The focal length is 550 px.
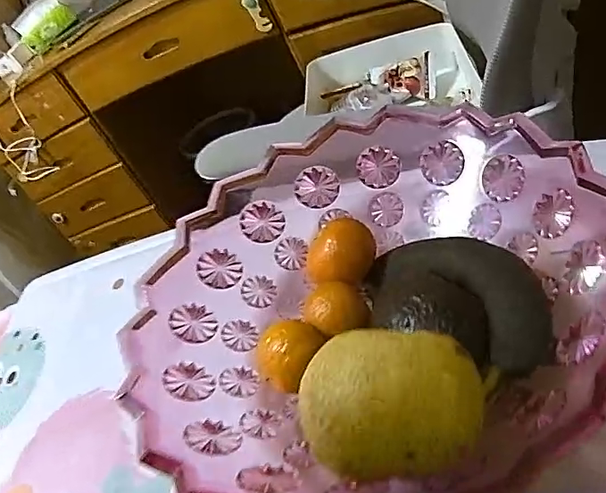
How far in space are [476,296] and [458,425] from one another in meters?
0.088

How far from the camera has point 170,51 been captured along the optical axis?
3.604 feet

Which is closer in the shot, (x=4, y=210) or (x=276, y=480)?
(x=276, y=480)

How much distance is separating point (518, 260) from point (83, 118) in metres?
1.183

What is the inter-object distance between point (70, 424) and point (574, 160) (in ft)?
1.229

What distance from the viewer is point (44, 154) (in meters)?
1.281

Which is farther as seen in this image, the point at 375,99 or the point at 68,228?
the point at 68,228

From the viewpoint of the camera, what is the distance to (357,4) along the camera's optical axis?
1001mm

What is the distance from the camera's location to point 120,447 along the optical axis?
1.079ft

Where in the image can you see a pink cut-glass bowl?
(217, 297)

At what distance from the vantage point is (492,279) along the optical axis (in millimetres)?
255

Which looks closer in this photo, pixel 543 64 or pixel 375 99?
pixel 543 64

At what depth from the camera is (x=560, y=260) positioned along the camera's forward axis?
0.851 ft

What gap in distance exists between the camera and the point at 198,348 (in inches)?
12.03

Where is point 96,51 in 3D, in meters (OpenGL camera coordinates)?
(-0.438, 0.455, -1.096)

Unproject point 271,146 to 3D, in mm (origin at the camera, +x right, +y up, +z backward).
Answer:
(-21, 68, -366)

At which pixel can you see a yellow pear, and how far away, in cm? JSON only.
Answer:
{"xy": [390, 412], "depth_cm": 17.5}

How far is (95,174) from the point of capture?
52.46 inches

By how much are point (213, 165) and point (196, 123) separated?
48.41 inches
